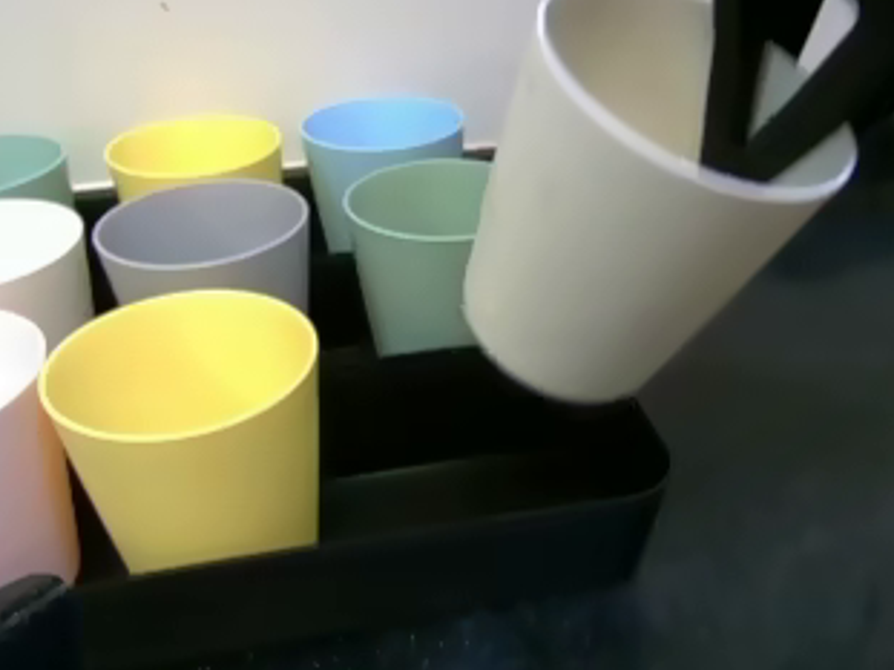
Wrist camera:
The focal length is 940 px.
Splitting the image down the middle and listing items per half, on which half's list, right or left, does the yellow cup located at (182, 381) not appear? right
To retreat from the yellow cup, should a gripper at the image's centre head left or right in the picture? right
